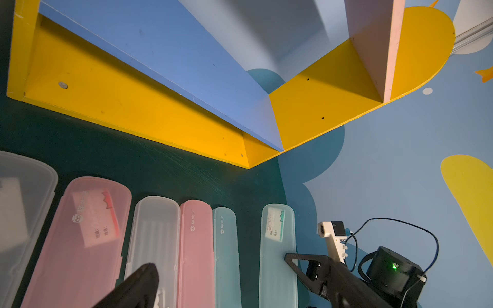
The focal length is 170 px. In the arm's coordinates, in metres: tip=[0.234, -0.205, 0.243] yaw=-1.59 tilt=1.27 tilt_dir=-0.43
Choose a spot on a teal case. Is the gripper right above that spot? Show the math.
Teal case: pixel (228, 292)
Spot straight below the gripper: (101, 281)
Error right in the picture: about 0.228 m
Error up in the picture: about -0.010 m
Picture right, in the arm's axes = (cos(yaw), sin(yaw)) = (cos(-1.59), sin(-1.59)) = (-0.019, -1.000)
Picture up, in the arm's axes = (-sin(yaw), cos(yaw)) = (1.000, -0.019)
Move = error right * picture right + error up * picture up = 0.228 * (-0.019, -1.000) + (-0.010) * (1.000, -0.019) = (-0.014, -0.228) m
New position = tip + move = (0.234, -0.205) + (-0.014, -0.228) = (0.220, -0.433) m
Length of the move = sqrt((-0.014)^2 + (-0.228)^2) = 0.228 m
Lined up (within 0.02 m)? 0.228 >= 0.02, so no
